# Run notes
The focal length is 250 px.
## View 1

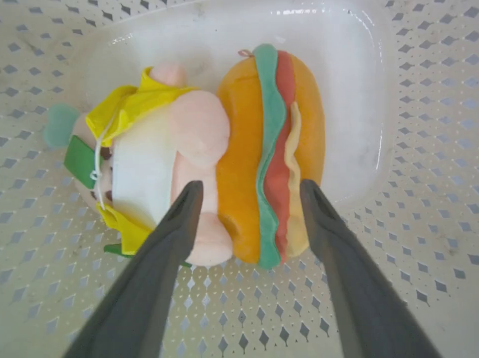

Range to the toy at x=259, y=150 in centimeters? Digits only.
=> 12.5
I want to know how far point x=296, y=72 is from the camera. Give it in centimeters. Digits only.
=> 12.8
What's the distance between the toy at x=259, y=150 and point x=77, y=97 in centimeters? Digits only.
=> 14.6
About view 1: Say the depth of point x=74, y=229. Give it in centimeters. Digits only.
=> 17.0
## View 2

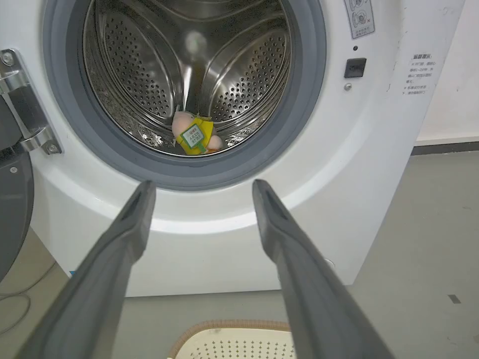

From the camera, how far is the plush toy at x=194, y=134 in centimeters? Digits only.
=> 47.8
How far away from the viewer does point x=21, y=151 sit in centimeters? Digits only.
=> 27.5
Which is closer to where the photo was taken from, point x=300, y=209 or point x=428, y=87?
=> point x=428, y=87
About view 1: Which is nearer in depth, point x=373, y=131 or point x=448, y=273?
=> point x=448, y=273
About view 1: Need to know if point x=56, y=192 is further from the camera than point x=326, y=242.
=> Yes
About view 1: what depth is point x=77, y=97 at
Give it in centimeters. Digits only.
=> 18.1
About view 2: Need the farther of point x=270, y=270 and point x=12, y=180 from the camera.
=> point x=270, y=270
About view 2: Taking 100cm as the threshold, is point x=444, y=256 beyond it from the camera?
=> No
